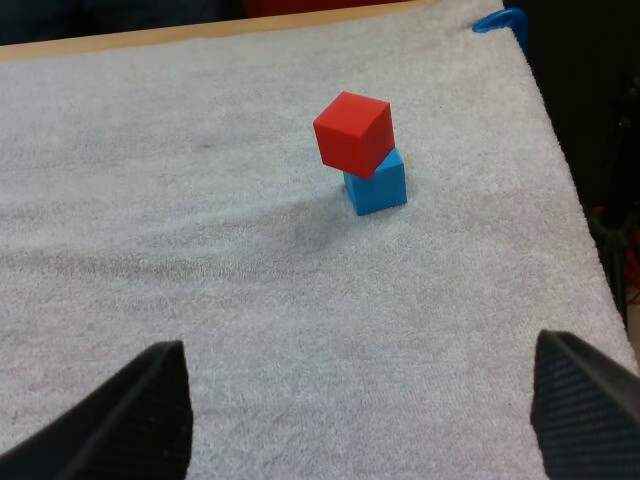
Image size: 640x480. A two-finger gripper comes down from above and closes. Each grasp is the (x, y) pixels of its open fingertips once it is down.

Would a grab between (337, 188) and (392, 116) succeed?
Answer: Yes

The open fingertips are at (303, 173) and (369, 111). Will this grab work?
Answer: Yes

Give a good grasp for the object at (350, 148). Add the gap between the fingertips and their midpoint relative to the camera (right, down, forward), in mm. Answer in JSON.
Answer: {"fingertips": [[296, 153], [416, 143]], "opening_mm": 87, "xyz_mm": [21, -73, 438]}

